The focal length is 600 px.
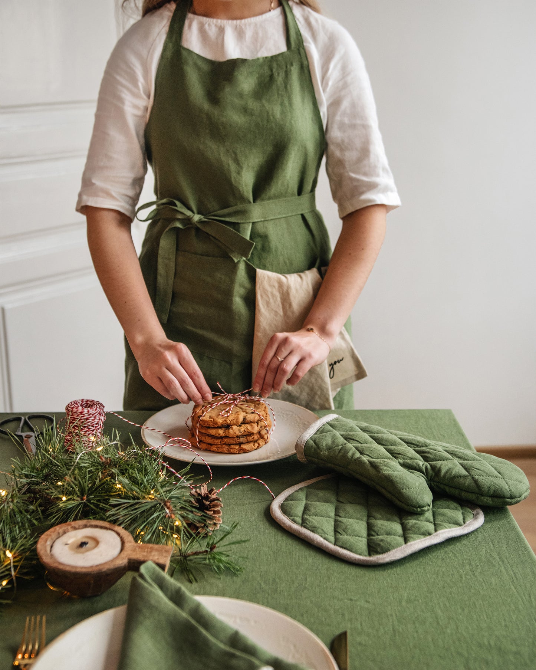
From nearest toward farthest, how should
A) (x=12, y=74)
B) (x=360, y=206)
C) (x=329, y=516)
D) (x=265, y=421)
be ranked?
(x=329, y=516) → (x=265, y=421) → (x=360, y=206) → (x=12, y=74)

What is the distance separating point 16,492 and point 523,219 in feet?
7.37

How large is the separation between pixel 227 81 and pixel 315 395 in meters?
0.62

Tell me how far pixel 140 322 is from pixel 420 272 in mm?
1653

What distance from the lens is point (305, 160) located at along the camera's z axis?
3.92ft

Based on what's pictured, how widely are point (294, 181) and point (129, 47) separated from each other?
40 cm

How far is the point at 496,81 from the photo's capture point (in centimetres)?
229

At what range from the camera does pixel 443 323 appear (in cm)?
253

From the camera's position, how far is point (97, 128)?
45.2 inches

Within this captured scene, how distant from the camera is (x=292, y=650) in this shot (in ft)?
1.70

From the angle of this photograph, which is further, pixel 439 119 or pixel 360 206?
pixel 439 119

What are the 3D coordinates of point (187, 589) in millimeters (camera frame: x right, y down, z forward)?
(-82, 261, 621)

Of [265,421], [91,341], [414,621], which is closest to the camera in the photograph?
[414,621]

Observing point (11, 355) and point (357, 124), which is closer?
point (357, 124)

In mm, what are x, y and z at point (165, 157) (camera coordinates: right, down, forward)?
(-196, -339, 1154)

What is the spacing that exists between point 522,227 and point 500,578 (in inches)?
81.3

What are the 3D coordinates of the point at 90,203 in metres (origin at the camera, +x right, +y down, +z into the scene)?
(-0.34, -0.25, 1.14)

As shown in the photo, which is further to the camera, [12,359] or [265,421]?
[12,359]

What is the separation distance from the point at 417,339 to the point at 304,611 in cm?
207

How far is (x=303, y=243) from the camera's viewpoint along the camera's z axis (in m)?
1.24

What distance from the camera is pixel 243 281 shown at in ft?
3.79

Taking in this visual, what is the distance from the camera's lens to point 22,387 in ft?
6.78

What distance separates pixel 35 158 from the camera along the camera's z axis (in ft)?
6.69
